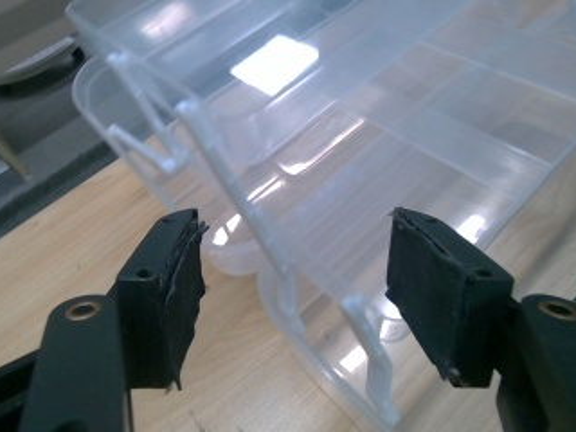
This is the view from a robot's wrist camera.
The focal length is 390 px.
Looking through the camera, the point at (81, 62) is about 1.619 m away.
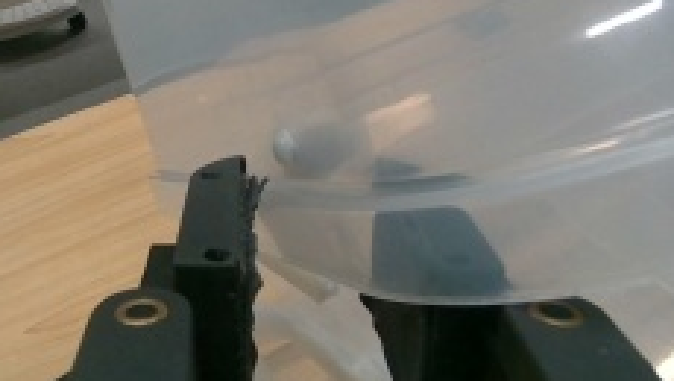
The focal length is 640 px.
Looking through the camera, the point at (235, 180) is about 0.107 m away.
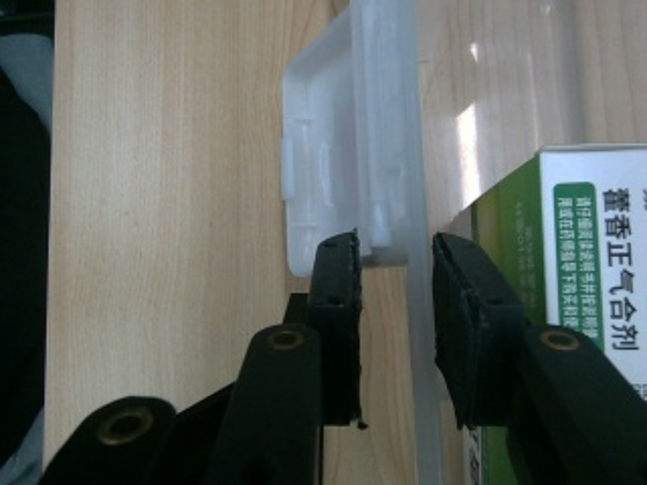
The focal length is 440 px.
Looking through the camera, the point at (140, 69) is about 0.206 m away.
